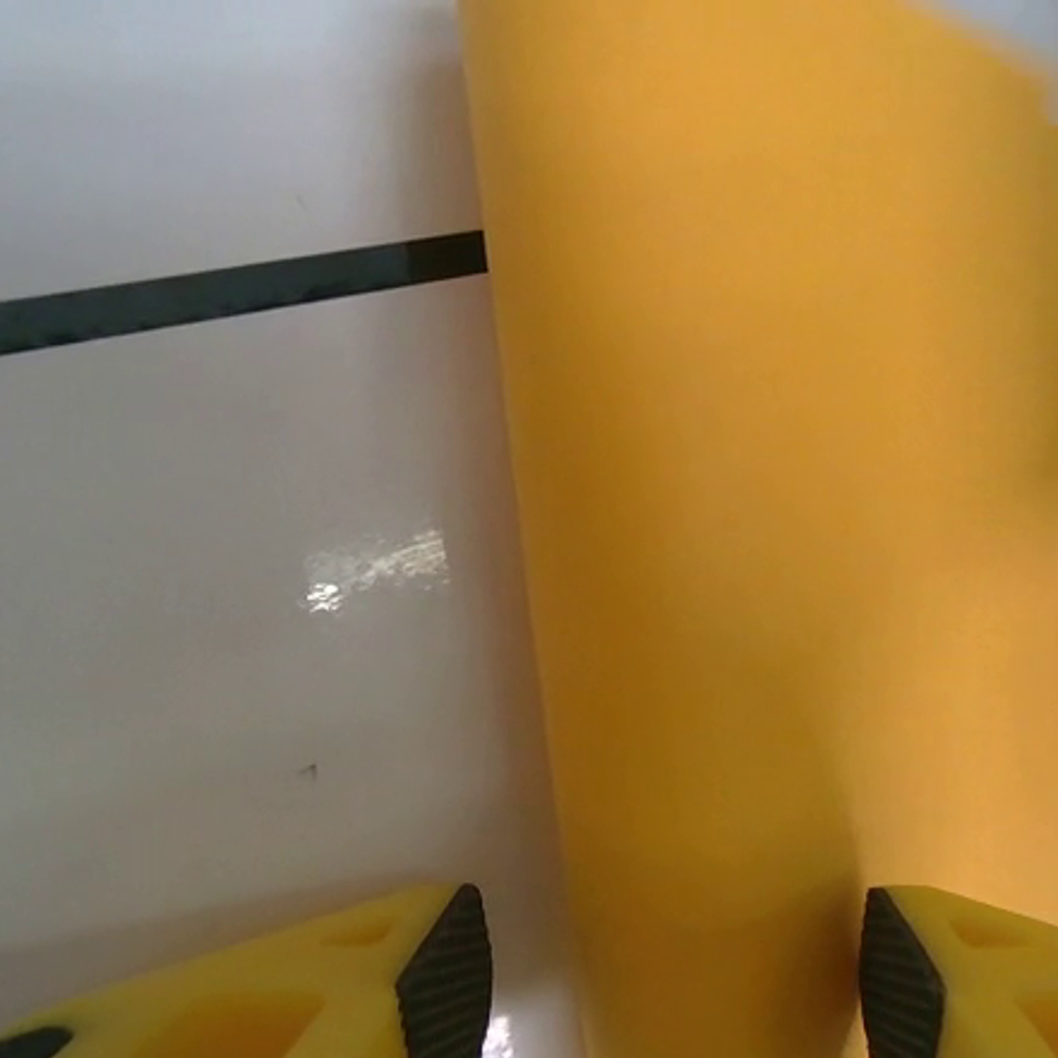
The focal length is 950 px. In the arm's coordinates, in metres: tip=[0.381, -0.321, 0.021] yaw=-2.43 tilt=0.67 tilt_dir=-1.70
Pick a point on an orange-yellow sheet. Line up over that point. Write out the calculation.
Orange-yellow sheet: at (785, 226)
Going straight down, the gripper lands at: (674, 927)
Offset right in the image: about 0.006 m
Offset up in the image: about 0.067 m
Image right, in the arm's axes = (cos(yaw), sin(yaw)) = (cos(-2.43), sin(-2.43)) = (-0.757, -0.653)
Image up, in the arm's axes = (-sin(yaw), cos(yaw)) = (0.653, -0.757)
Move = offset right * image right + offset up * image up = 0.006 * (-0.757, -0.653) + 0.067 * (0.653, -0.757) = (0.039, -0.055) m
Target = tip + move = (0.381, -0.321) + (0.039, -0.055) = (0.420, -0.376) m
Length of the move = sqrt(0.039^2 + (-0.055)^2) = 0.067 m
Lined up to begin with (within 0.02 m)? 0.067 >= 0.02, so no
